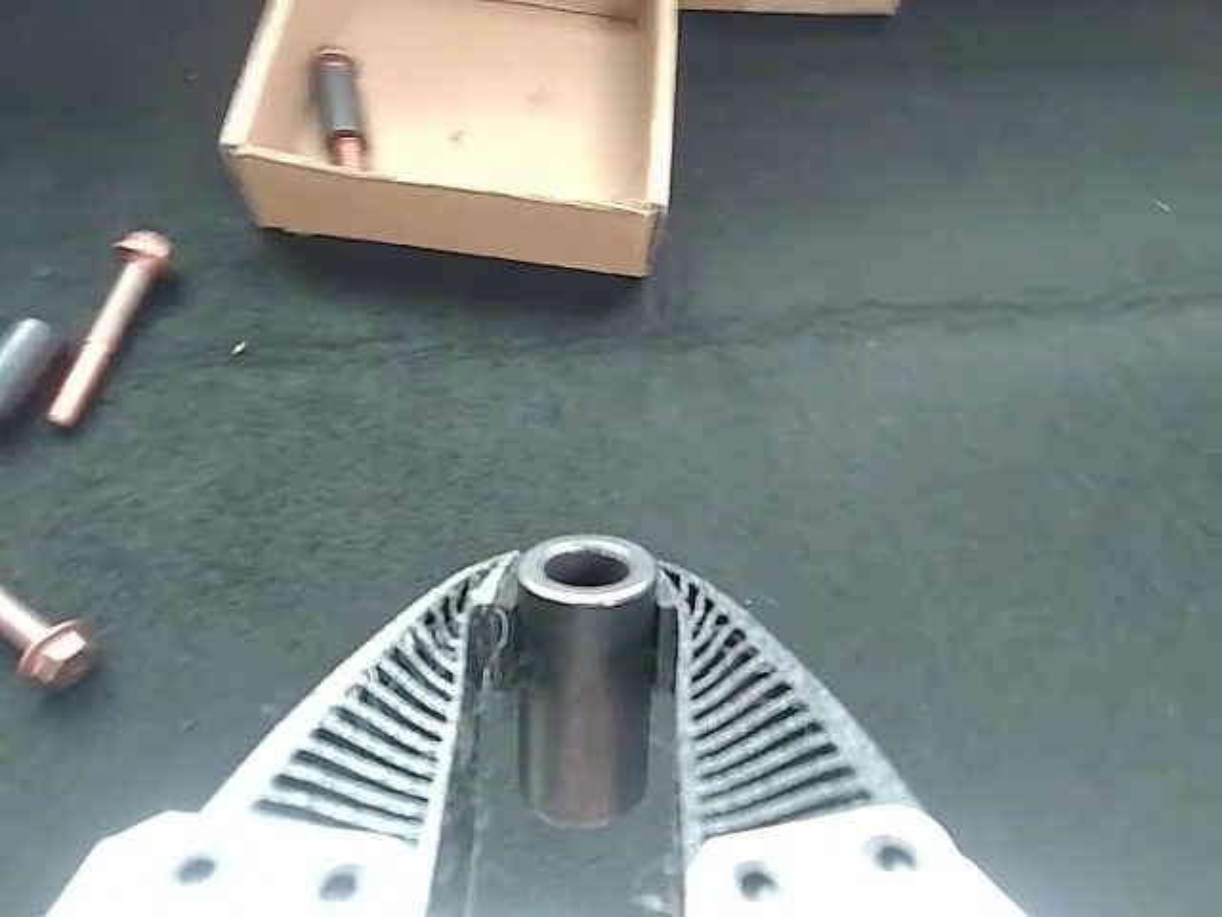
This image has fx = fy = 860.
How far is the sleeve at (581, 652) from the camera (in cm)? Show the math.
Actual size: about 4.2 cm
Edge pixels: (567, 824), (592, 536)
Size in pixels = sqrt((592 - 567)^2 + (824 - 536)^2) = 289 px
Distance = focal length * actual size / size in pixels = 860 * 4.2 / 289 = 12.5 cm
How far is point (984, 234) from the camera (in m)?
0.387
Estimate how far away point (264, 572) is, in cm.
28.3
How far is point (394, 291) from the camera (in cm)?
34.4
